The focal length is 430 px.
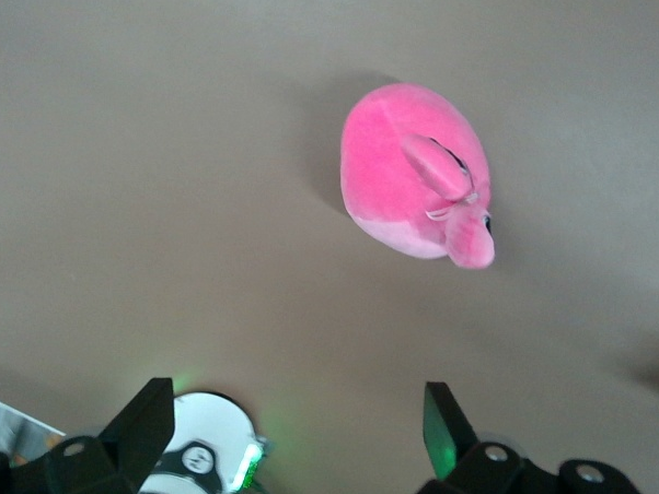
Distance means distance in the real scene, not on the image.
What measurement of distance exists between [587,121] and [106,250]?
602mm

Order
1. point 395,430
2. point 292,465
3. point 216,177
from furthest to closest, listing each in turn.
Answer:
point 292,465 → point 395,430 → point 216,177

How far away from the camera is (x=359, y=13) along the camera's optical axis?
0.43m

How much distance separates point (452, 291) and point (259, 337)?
0.880 feet

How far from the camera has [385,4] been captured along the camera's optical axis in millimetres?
424

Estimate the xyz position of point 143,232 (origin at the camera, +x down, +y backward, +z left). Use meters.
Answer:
(-0.019, -0.552, 0.243)

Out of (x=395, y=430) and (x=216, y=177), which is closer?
(x=216, y=177)

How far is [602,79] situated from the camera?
0.43 metres

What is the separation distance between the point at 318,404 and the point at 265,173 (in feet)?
1.15

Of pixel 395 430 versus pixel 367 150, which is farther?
pixel 395 430

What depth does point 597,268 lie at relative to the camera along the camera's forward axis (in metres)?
0.50

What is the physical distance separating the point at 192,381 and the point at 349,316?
0.27 meters

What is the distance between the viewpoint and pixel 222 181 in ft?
1.69

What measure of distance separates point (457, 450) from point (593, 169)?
0.45m

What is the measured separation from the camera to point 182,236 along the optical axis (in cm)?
54.8

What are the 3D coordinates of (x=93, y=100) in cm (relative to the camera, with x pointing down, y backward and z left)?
(-17.4, -49.4, 27.8)

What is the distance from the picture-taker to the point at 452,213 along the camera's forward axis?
354 mm

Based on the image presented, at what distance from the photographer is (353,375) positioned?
0.60 meters

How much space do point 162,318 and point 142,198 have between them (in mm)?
177

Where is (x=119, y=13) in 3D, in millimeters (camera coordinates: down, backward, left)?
(-254, -455, 228)

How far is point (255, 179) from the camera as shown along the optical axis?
0.51 metres

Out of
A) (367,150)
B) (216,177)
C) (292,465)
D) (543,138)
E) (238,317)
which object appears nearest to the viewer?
(367,150)

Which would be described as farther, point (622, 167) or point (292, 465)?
point (292, 465)
